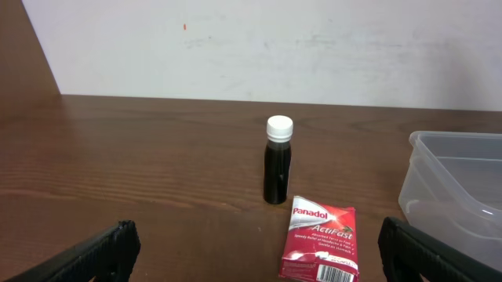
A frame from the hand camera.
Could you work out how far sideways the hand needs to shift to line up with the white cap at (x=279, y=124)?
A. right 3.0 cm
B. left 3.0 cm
A.
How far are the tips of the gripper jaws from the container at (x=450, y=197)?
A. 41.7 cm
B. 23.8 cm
B.
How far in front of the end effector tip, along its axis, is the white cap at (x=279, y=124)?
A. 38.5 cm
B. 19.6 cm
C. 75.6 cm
B.
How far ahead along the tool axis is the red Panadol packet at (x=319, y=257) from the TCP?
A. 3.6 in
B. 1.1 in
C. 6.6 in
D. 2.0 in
A.
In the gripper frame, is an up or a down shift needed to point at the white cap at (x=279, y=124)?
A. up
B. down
B.
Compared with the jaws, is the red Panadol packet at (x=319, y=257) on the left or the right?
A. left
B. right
B.
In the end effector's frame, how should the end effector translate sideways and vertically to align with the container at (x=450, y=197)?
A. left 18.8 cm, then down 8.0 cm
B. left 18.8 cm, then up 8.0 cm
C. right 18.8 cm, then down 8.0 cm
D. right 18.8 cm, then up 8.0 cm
C.
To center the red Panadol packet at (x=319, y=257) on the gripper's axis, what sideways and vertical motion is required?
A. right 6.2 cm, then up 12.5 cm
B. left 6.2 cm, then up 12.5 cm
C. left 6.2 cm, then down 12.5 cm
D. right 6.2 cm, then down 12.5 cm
D.
